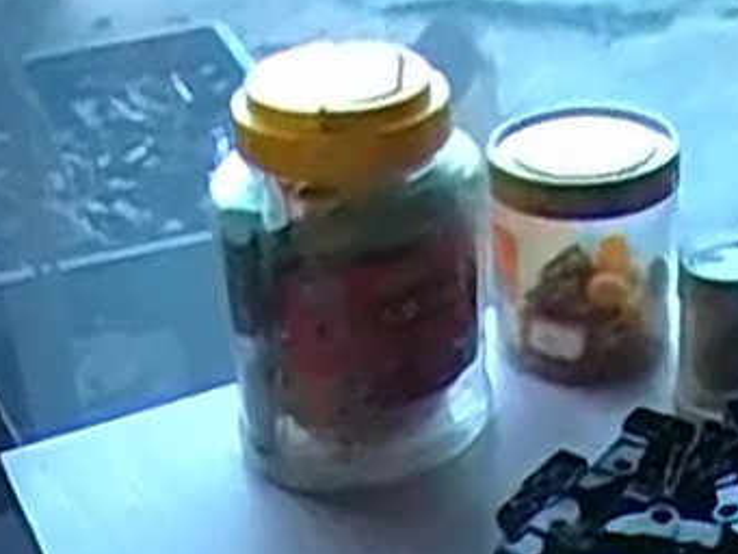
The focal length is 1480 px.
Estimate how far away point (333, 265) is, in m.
0.584
